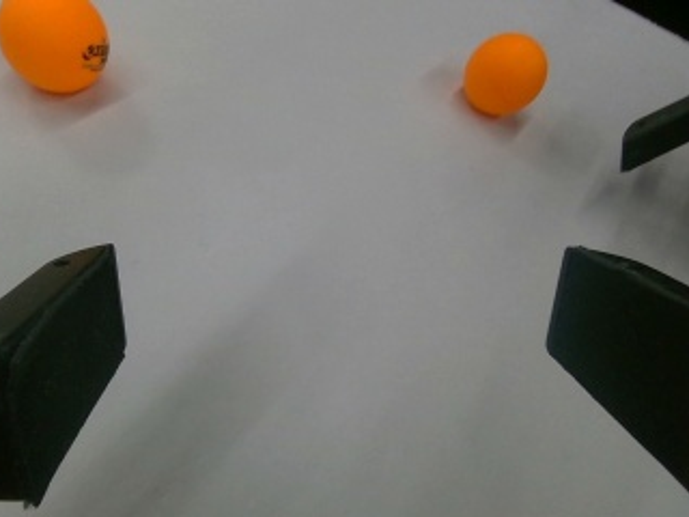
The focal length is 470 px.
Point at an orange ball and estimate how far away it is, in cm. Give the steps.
Position in the image: (52, 37)
Endpoints: (1, 46), (108, 46)
Size in the image = 108 − 1 = 107 px
Actual size ≈ 3.8 cm
Distance = focal length × actual size / size in the image = 470 × 3.8 / 107 = 16.7 cm
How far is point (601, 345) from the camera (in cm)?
8.4
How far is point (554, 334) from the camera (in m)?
0.094
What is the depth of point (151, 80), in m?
0.213
